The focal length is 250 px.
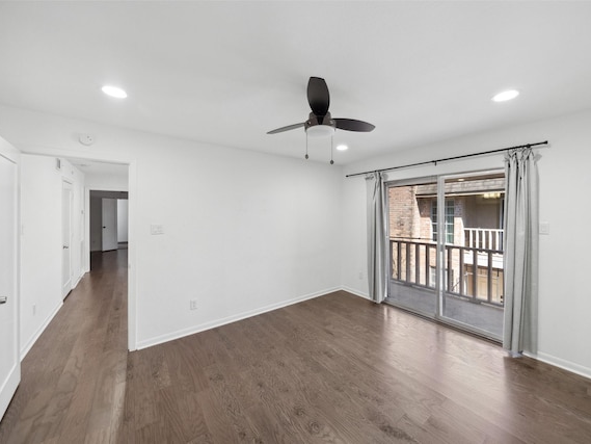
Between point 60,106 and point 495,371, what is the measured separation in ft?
15.2

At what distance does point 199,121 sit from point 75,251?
15.7 ft

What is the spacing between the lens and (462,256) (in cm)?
388

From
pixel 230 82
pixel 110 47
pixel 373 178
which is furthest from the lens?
pixel 373 178

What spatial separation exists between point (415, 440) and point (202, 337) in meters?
2.47

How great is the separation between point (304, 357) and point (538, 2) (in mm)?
3049

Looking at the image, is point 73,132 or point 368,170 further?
point 368,170

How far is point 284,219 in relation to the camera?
13.3 feet

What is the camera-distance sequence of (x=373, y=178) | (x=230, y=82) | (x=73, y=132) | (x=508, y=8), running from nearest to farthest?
(x=508, y=8)
(x=230, y=82)
(x=73, y=132)
(x=373, y=178)

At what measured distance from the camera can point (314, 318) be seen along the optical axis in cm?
354

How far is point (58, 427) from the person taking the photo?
72.0 inches

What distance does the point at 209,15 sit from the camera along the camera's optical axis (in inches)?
48.0

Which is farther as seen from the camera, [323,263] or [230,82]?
[323,263]

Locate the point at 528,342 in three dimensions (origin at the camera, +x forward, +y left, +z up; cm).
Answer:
(245, -246, -127)

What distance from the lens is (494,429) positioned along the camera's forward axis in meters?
1.63

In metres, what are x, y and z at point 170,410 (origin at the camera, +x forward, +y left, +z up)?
(1.96, 0.95, -1.45)

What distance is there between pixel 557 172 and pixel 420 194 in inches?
71.2

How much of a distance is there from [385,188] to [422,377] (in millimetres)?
2667

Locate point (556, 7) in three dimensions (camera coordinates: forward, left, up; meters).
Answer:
(1.07, -1.21, 0.99)

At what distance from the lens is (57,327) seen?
3.42 metres

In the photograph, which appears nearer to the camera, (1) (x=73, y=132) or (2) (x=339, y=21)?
(2) (x=339, y=21)

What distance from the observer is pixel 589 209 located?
2.12m

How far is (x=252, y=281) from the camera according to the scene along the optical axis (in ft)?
12.3
